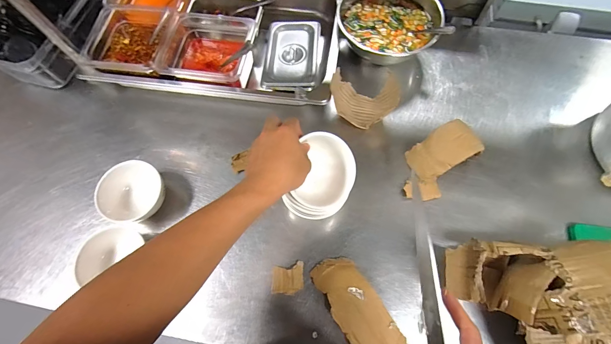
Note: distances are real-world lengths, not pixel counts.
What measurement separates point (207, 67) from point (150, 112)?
0.158 m

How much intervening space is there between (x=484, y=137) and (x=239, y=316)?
56.2 centimetres

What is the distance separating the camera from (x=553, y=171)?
22.90 inches

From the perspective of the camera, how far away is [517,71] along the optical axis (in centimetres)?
66.5

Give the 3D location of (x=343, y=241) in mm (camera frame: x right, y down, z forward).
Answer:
(66, 122, 514)

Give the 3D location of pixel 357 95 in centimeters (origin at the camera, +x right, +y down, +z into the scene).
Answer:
(11.1, -16.1, 62.0)

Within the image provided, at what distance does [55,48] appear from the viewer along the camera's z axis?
612 millimetres

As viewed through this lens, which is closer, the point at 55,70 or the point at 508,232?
the point at 508,232

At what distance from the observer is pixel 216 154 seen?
587 millimetres

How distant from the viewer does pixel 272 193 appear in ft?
1.123

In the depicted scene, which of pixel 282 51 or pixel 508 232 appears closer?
pixel 508 232

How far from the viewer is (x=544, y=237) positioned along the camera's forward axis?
0.501 metres

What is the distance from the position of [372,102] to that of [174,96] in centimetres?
43.6

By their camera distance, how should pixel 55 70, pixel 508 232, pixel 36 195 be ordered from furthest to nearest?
pixel 55 70 > pixel 36 195 > pixel 508 232

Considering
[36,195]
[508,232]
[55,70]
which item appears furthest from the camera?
[55,70]

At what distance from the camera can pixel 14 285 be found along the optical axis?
50.2cm

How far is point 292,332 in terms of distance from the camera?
46.7 cm

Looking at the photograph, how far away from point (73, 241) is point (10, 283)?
0.385ft

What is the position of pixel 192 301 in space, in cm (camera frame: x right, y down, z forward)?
(-18.1, 20.9, 47.1)

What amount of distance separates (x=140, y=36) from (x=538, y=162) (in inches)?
34.01

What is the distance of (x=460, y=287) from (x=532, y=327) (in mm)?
107

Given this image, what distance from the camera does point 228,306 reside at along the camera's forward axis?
0.479m

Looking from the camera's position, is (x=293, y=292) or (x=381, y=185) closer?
(x=293, y=292)
